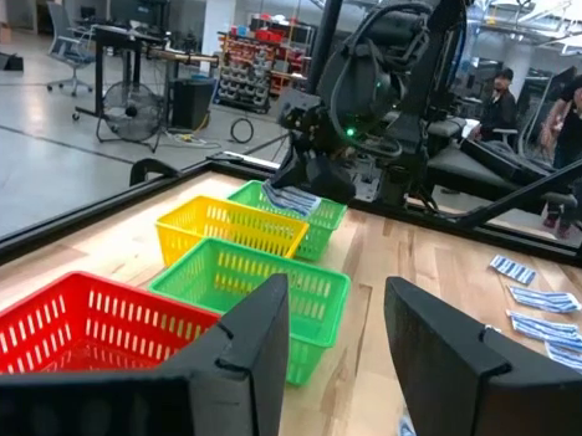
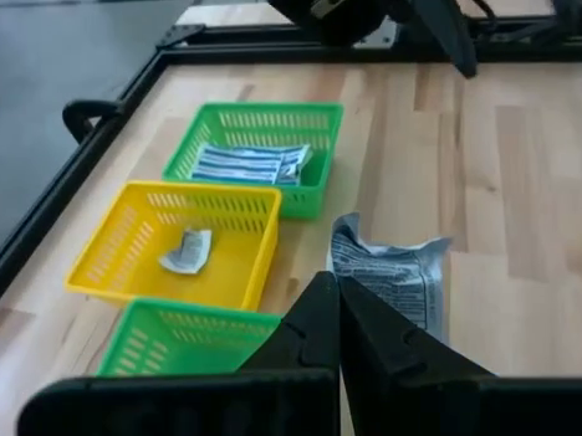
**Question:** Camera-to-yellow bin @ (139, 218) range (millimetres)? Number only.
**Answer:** 412

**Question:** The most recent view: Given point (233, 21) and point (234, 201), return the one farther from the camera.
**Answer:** point (233, 21)

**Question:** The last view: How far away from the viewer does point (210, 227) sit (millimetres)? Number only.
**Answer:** 427

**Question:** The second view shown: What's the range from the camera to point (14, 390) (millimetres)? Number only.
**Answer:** 363

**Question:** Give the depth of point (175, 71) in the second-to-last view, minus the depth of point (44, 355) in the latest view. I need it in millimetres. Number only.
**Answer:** 3224

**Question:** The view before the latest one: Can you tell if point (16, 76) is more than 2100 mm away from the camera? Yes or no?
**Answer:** Yes.

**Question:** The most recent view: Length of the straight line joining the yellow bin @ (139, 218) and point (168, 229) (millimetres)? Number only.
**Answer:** 32

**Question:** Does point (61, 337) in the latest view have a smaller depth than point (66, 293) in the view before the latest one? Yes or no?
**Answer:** No.

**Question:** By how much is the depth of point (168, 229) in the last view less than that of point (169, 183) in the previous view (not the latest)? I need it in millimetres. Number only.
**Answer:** 271

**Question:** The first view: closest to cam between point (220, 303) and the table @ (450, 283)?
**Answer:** point (220, 303)

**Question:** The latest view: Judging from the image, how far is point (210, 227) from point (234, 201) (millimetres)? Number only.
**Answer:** 54

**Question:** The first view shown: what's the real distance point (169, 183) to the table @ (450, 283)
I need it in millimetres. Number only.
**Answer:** 481

